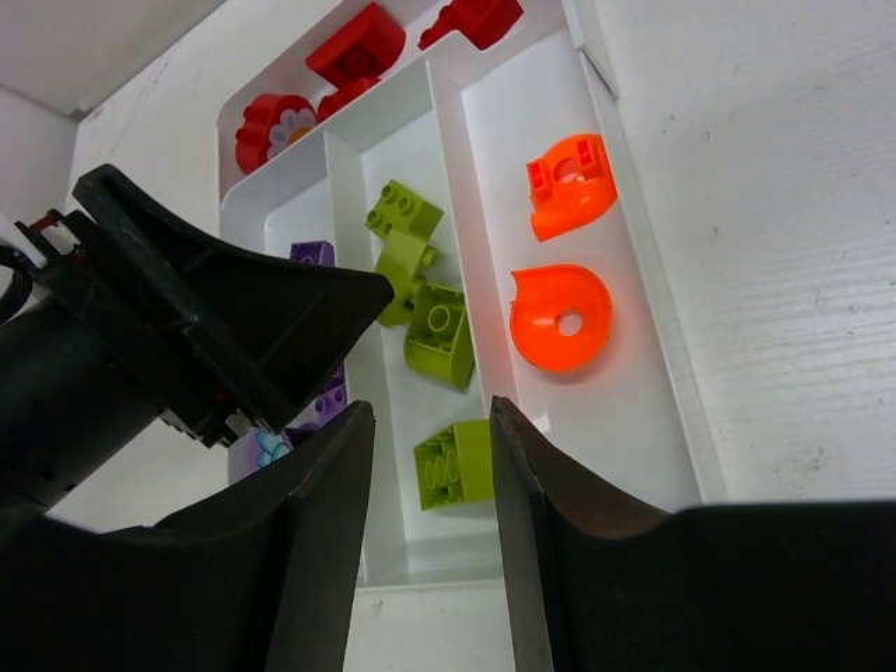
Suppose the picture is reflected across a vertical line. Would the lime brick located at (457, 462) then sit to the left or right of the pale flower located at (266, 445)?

left

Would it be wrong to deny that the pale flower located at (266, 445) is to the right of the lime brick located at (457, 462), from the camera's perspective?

no

